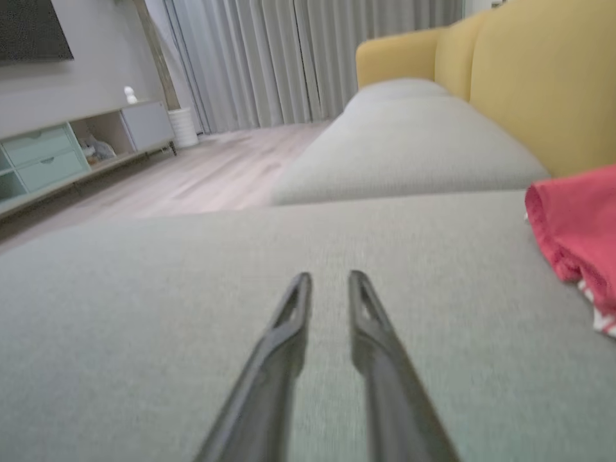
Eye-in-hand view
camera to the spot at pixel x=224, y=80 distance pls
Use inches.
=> Close to 146.8 inches.
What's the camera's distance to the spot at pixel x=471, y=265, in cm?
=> Estimated at 24.8 centimeters.
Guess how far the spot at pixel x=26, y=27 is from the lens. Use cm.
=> Close to 208.6 centimeters.
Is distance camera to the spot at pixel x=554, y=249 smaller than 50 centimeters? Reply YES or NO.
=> YES
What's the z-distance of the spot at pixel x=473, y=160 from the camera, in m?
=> Somewhere near 0.575 meters.
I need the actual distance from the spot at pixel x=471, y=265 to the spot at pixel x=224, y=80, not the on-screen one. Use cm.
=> Just about 402.4 centimeters.
